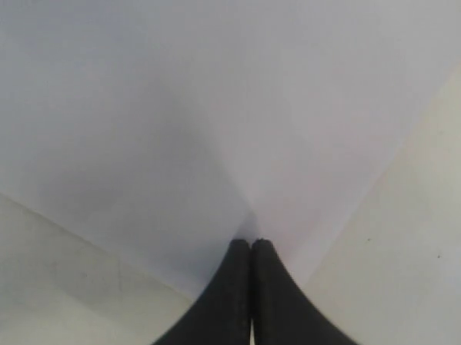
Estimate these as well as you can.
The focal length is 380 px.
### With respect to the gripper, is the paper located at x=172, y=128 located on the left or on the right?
left

